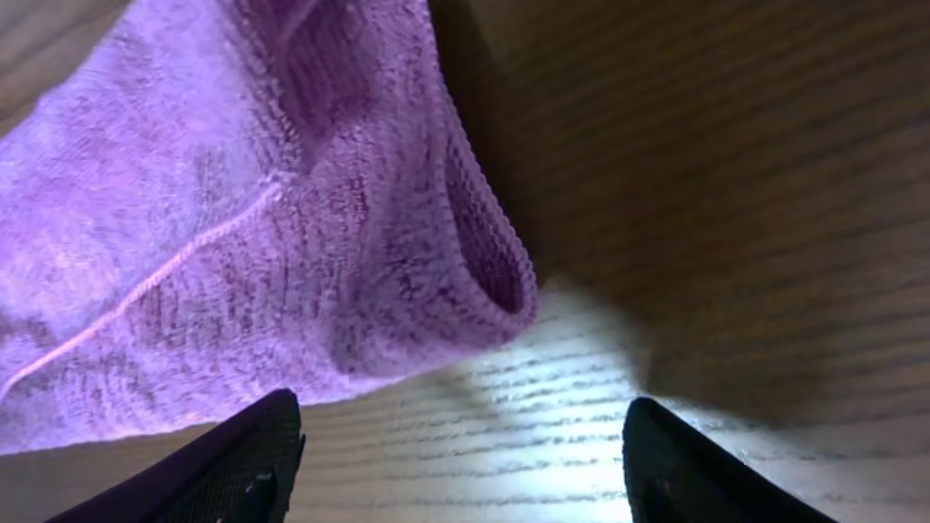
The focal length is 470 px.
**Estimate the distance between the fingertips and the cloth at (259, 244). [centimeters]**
It's 7.3cm.

